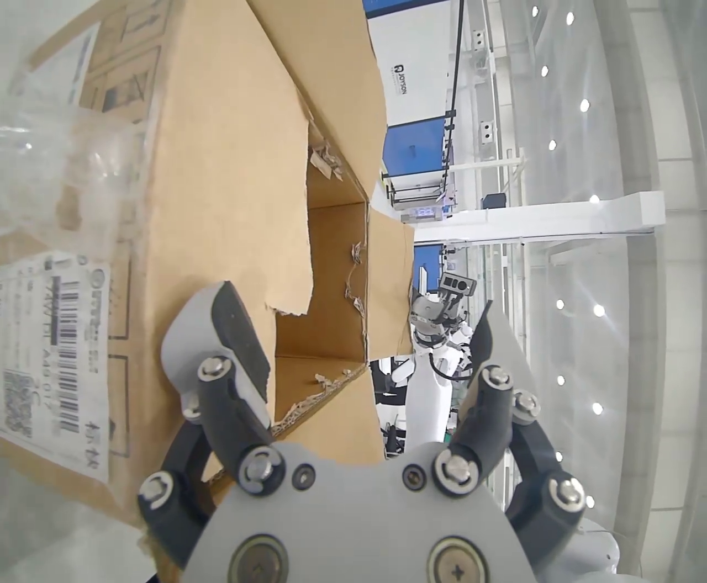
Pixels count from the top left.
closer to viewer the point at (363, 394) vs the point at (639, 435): The point at (363, 394).
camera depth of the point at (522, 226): 4.88 m.
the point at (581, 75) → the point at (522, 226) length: 2.91 m.
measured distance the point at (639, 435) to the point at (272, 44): 6.66 m.
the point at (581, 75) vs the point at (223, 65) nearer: The point at (223, 65).
